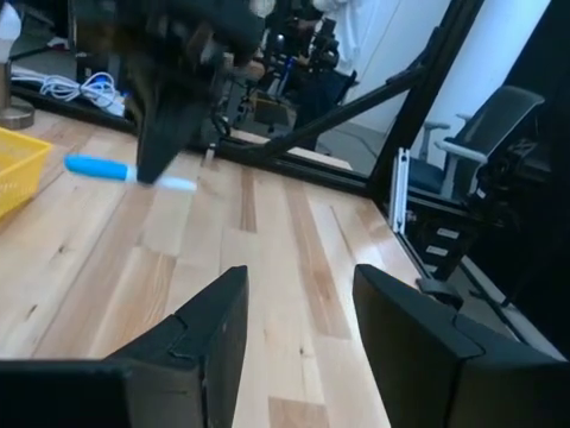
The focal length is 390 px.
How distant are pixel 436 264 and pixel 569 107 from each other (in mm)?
1942

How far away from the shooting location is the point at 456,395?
6.1 cm

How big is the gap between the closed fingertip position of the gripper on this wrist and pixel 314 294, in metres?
0.309

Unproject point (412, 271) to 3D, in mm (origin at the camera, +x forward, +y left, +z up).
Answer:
(528, -173, -78)

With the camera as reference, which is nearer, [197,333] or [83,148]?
[197,333]

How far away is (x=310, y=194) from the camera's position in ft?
2.115

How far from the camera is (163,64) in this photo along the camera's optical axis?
24.4 centimetres

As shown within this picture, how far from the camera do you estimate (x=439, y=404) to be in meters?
0.065

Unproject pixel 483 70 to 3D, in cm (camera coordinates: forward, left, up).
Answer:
(303.9, -154.4, 111.3)

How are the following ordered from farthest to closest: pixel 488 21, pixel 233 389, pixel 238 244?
pixel 488 21 > pixel 238 244 > pixel 233 389

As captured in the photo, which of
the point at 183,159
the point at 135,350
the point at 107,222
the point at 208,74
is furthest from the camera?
the point at 183,159

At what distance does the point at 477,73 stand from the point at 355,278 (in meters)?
3.528

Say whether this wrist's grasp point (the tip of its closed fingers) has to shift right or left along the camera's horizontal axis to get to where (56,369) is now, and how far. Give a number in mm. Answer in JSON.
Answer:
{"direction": "left", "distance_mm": 27}

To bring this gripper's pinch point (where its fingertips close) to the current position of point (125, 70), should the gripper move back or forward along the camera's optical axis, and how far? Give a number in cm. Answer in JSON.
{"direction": "forward", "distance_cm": 14.6}

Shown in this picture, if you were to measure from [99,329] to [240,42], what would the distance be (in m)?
0.226

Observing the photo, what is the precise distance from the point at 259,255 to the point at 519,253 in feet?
7.714

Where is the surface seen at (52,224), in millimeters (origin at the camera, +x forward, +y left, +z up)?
(365, 227, -10)

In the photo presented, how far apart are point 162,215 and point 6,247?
6.29 inches

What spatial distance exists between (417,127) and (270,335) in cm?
47.0

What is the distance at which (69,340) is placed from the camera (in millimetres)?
265

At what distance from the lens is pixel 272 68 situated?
2.079 m

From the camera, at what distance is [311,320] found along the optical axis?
1.223ft

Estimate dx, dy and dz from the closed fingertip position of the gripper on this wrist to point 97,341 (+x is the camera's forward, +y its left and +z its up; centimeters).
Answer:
(16.2, 14.2, -7.3)

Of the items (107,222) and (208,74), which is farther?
(107,222)

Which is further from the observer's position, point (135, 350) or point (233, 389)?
point (233, 389)

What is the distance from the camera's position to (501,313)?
2.250 m

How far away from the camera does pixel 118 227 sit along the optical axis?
15.54 inches
